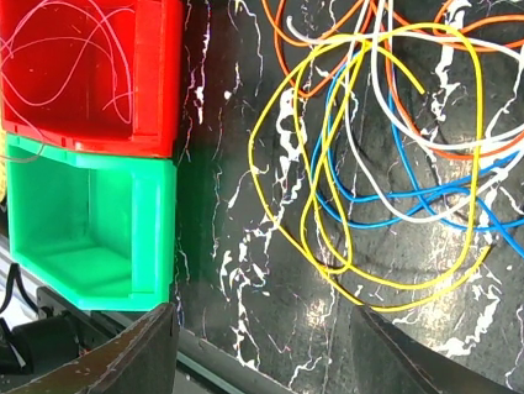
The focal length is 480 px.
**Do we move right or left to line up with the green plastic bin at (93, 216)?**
left

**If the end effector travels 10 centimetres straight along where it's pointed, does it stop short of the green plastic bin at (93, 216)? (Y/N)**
Y

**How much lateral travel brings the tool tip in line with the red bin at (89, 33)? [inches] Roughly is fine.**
6 inches to the left

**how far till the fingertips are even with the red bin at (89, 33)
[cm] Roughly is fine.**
35 centimetres

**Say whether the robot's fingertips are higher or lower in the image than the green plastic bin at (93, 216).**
lower

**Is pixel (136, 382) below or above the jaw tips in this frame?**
below

